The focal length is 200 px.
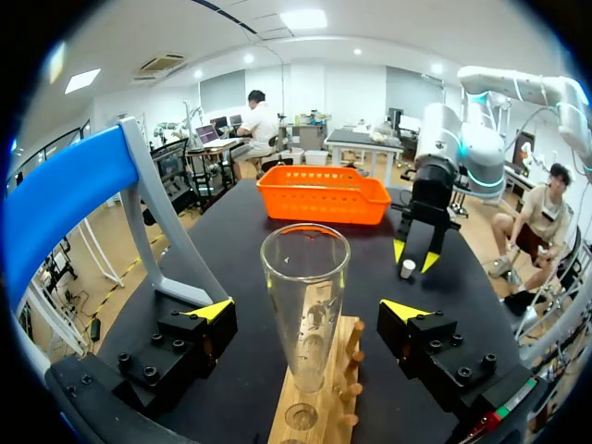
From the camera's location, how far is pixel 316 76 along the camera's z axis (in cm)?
364.8

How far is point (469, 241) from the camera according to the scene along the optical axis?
1540 mm

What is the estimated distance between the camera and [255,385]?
0.166 m

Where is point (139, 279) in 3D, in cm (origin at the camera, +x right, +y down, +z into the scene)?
(-143.4, 41.9, 120.4)

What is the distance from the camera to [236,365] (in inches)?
7.27

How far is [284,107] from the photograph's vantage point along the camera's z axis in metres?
4.408

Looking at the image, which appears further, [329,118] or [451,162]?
[329,118]

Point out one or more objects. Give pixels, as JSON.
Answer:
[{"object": "tall clear glass test tube", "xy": [304, 277]}, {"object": "long wooden rack", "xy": [319, 388]}]

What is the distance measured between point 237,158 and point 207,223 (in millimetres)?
2088

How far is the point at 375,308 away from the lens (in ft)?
0.832

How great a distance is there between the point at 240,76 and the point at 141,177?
5.915 metres

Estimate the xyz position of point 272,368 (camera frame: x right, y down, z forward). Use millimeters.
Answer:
(-38, 160, 186)

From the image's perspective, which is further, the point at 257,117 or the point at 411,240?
the point at 257,117

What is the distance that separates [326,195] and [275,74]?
17.692 feet

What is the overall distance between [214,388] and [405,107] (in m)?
5.740

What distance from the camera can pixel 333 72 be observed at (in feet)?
12.040

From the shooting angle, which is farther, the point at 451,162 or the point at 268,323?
the point at 451,162

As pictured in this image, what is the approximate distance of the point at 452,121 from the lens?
0.275 metres
